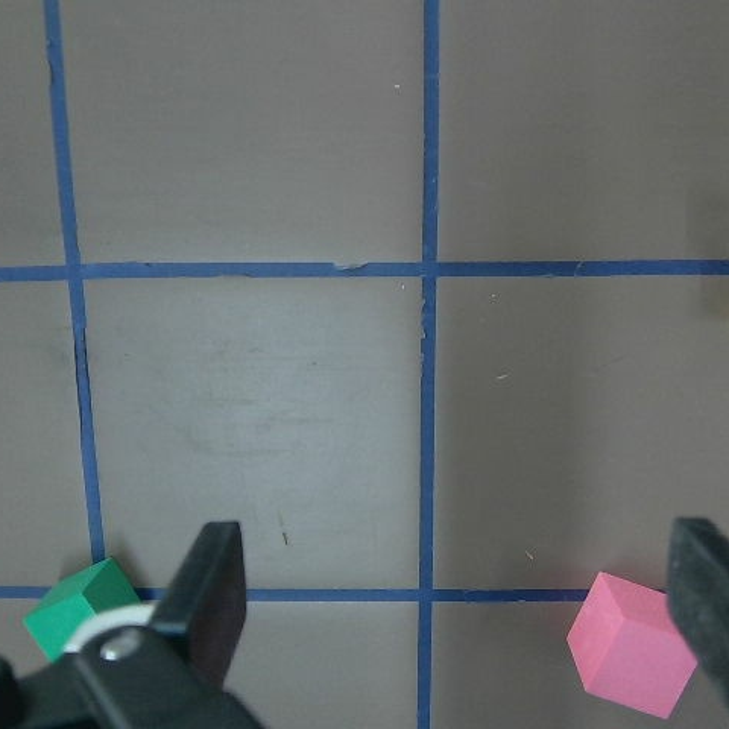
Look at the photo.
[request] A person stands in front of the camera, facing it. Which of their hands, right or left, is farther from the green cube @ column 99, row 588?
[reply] Left
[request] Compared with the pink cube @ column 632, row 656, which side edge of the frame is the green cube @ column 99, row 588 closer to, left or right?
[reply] Left
